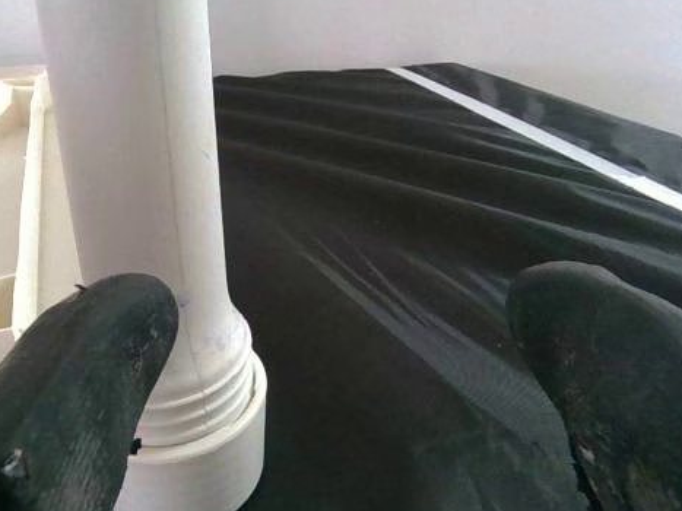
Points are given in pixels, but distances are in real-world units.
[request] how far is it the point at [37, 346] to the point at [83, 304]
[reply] Approx. 1.2 cm.
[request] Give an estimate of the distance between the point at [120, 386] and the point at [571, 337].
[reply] Approx. 6.3 cm.
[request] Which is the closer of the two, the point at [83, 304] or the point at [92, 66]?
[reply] The point at [83, 304].
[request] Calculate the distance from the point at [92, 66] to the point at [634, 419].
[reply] Approx. 10.5 cm.
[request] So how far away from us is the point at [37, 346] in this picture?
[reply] Approx. 6.7 cm.
